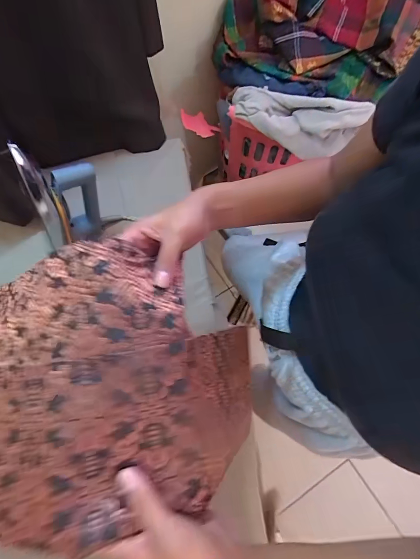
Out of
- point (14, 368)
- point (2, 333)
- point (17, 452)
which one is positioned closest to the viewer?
point (17, 452)

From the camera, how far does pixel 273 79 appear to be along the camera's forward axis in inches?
23.79

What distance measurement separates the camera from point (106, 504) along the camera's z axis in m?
0.237

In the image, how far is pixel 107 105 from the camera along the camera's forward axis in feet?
1.750

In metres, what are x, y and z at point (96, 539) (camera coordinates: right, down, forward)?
(-0.083, 0.188, 0.227)

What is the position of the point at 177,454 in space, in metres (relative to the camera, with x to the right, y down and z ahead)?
(-0.027, 0.143, 0.255)

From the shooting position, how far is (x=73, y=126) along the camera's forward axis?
542 mm

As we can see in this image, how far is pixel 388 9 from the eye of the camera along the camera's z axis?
564mm

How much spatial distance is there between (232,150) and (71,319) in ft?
1.954

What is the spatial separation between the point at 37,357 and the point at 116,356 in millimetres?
75

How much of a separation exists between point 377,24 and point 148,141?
18.90 inches

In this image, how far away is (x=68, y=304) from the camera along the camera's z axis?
269mm

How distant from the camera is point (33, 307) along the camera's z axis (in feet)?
0.957

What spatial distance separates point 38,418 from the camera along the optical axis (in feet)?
0.807

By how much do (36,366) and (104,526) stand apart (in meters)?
0.132

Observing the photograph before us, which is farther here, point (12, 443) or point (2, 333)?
point (2, 333)

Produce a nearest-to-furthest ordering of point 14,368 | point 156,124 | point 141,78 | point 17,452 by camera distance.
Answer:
point 17,452 → point 14,368 → point 141,78 → point 156,124

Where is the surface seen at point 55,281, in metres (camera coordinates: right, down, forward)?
(-0.144, 0.002, 0.282)

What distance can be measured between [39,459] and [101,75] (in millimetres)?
550

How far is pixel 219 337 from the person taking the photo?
1.004 feet

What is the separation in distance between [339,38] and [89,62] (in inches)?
18.95

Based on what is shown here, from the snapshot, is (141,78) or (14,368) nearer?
(14,368)

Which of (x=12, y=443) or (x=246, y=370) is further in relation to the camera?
(x=246, y=370)
